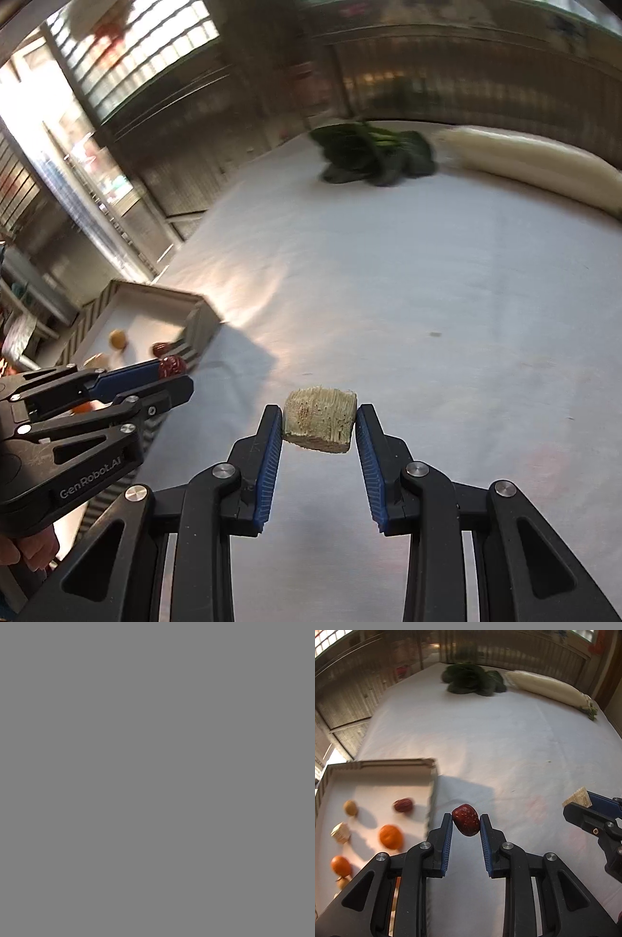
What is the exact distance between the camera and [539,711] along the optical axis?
0.297 meters

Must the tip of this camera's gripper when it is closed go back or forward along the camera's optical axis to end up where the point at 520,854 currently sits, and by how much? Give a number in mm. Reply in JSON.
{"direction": "back", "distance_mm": 60}

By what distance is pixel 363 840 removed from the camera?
0.155 metres

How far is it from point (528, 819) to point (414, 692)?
412 millimetres

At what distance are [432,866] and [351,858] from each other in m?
0.179

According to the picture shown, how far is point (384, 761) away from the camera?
177 millimetres

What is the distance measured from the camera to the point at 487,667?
1.348 ft

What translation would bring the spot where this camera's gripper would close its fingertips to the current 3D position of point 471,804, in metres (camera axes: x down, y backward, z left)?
(-0.008, -0.058, -0.007)

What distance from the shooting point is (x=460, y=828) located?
115 millimetres

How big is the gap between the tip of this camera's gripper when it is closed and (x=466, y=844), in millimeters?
52

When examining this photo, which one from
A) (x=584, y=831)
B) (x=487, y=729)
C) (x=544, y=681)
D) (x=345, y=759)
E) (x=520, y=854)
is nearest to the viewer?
(x=520, y=854)

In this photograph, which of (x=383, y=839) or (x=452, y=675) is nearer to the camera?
(x=383, y=839)

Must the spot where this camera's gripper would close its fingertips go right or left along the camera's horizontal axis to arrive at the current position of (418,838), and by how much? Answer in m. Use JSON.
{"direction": "left", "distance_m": 0.058}

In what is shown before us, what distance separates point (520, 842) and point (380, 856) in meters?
0.158

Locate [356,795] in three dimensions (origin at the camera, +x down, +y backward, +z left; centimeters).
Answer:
(1.8, -18.5, 18.2)

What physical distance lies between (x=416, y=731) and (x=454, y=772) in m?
0.121

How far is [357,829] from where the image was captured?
16.1cm

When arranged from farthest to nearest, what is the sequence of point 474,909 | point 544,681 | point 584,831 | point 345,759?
point 345,759, point 544,681, point 584,831, point 474,909

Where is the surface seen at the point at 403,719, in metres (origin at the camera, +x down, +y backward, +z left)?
(-0.140, -0.270, 0.140)

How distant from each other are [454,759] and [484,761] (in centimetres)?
4.6

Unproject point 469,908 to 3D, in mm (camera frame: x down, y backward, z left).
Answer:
(149, -126, -2)

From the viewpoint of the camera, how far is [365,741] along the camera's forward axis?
0.815 feet

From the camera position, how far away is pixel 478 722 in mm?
264

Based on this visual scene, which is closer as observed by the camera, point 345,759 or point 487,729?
point 487,729

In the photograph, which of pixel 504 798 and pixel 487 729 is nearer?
pixel 504 798

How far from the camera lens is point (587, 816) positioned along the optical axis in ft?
0.288

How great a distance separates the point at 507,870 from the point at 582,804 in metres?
0.095
